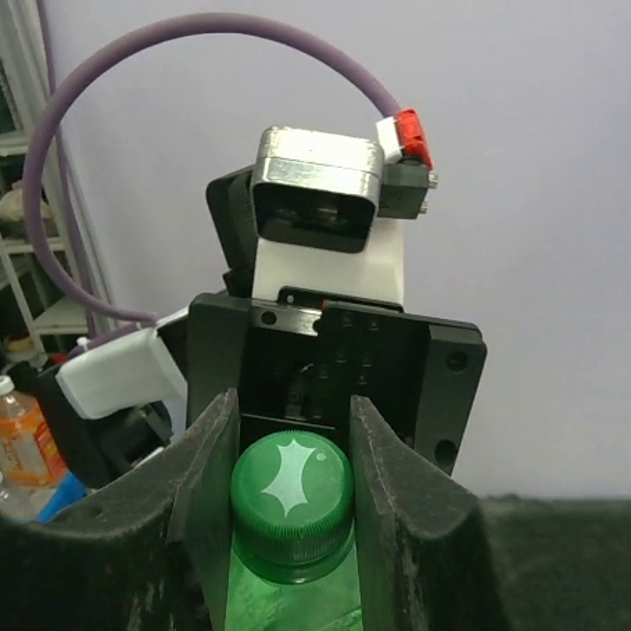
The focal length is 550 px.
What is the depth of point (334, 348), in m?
0.20
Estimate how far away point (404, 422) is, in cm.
21.2
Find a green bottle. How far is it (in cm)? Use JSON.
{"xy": [276, 613], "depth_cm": 14.9}
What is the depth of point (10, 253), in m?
2.05
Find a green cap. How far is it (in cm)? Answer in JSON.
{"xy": [291, 479], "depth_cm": 12.5}
